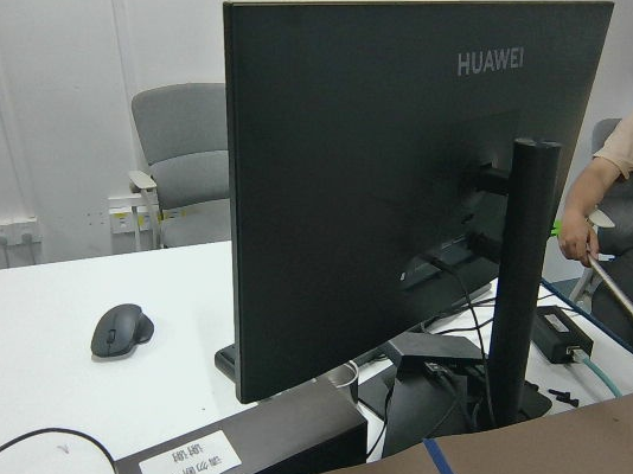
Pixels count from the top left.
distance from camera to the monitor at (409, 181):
47.5 centimetres.
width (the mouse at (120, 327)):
8.7 centimetres.
